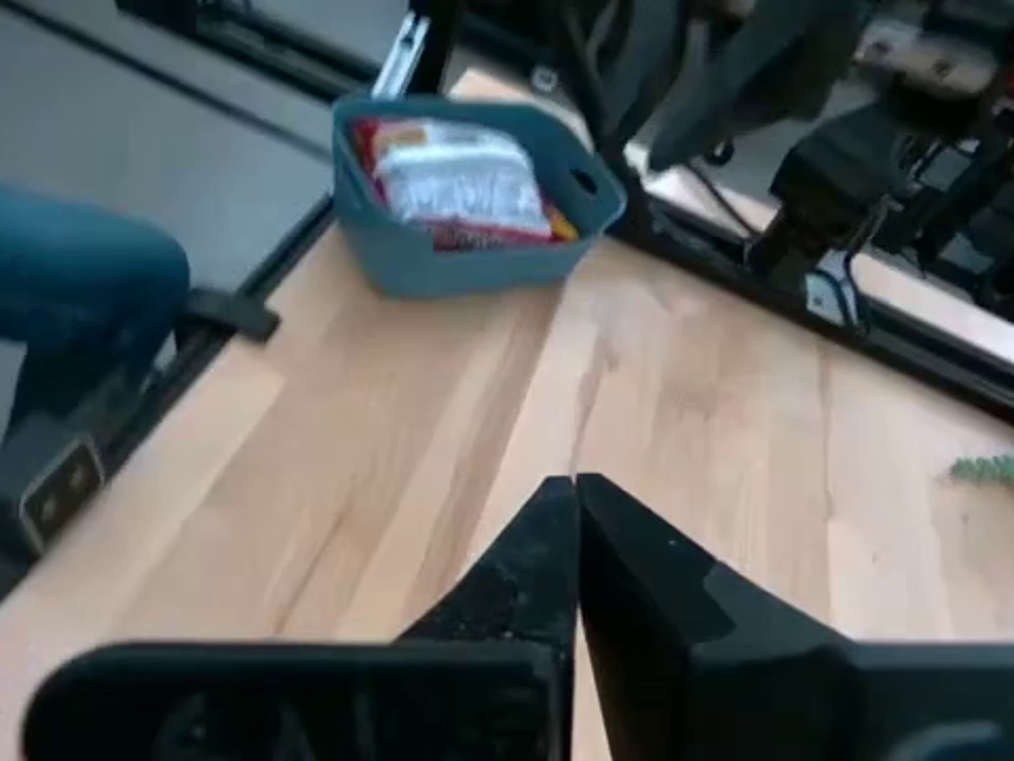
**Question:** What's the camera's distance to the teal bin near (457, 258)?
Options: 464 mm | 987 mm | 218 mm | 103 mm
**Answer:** 464 mm

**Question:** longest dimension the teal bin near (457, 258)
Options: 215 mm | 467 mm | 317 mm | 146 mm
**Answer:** 215 mm

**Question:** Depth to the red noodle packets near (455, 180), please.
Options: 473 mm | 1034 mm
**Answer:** 473 mm

